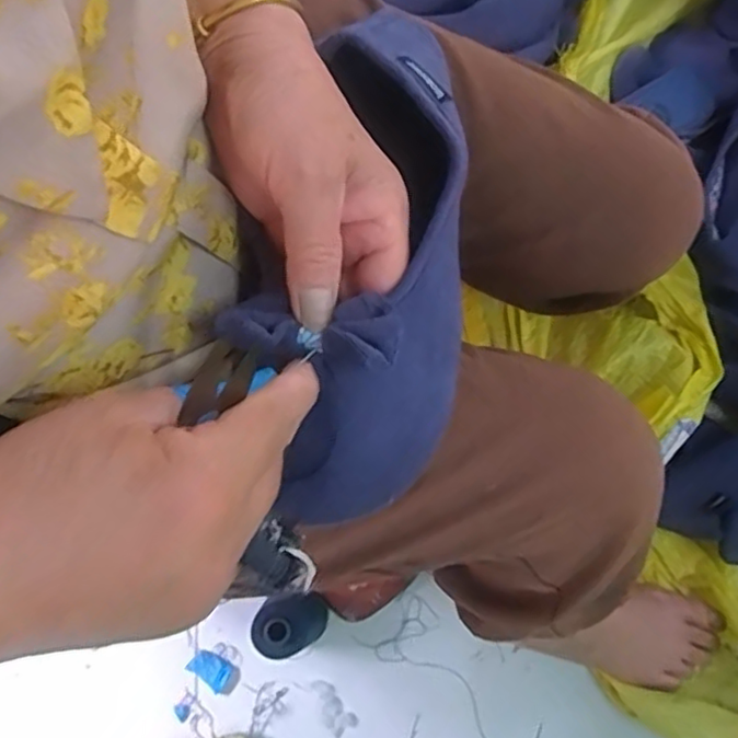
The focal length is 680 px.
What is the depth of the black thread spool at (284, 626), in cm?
67.4
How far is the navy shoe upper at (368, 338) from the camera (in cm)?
29.5
